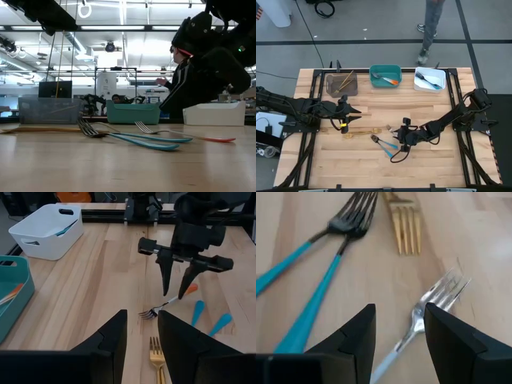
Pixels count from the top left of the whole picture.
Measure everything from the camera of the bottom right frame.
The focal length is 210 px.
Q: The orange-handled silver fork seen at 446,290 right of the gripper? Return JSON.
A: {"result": true}
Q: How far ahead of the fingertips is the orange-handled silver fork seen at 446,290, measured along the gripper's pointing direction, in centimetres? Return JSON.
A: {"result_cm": 5.8}
